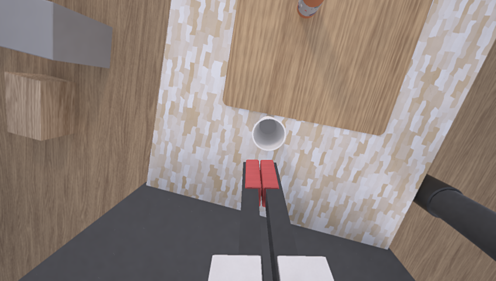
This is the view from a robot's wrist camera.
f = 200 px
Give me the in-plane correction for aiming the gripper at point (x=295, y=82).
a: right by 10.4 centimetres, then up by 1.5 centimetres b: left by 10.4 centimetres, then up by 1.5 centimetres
a: right by 10.4 centimetres, then up by 1.5 centimetres
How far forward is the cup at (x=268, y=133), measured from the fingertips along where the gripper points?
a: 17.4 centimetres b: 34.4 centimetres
b: 34.4 centimetres
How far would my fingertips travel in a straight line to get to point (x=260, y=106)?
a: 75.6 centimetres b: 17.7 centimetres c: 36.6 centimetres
c: 36.6 centimetres
